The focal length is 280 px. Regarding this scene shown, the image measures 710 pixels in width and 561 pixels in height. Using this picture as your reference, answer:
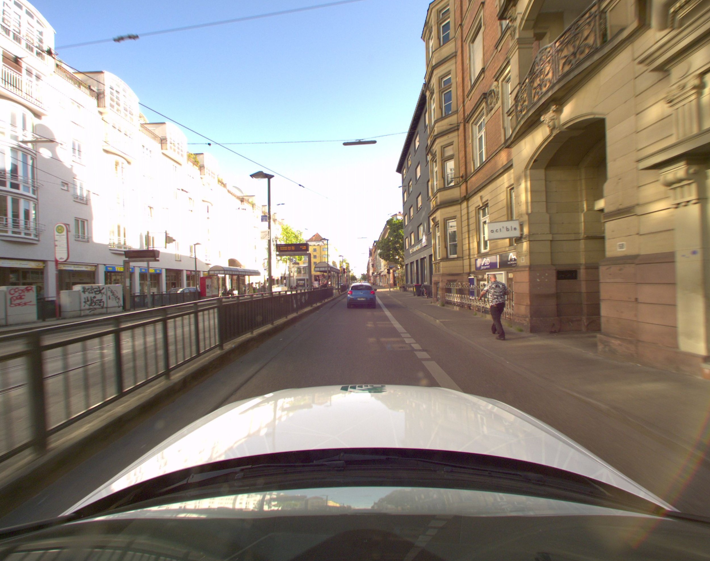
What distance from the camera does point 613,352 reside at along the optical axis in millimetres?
4956

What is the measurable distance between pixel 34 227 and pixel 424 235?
25.9 meters

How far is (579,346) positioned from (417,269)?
21.2m

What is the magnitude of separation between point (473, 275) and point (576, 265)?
5180 millimetres

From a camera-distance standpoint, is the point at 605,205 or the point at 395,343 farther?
the point at 395,343

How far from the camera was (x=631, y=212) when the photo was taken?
465 cm

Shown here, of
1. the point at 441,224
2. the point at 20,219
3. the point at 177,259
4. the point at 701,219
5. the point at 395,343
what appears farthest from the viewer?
the point at 177,259

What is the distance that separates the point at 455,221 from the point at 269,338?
1161 centimetres

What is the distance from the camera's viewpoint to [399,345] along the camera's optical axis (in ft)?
22.4

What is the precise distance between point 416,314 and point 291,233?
48365mm

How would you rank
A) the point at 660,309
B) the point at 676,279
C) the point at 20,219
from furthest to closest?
the point at 20,219
the point at 660,309
the point at 676,279

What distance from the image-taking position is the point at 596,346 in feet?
17.5

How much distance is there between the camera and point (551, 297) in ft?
24.7

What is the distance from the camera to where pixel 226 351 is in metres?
5.20

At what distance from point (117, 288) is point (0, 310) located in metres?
4.46

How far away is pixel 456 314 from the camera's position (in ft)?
37.1

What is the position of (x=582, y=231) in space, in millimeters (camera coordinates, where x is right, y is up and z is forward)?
(6382, 1361, 7634)

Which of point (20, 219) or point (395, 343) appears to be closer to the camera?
point (395, 343)

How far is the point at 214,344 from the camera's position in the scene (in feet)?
18.1

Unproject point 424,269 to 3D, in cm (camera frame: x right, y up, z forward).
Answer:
(619, 100, 2436)

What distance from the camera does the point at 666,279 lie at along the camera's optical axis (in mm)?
4091

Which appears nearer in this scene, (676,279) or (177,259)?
(676,279)

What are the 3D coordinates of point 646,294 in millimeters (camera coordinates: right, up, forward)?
(4724, -232, 4383)
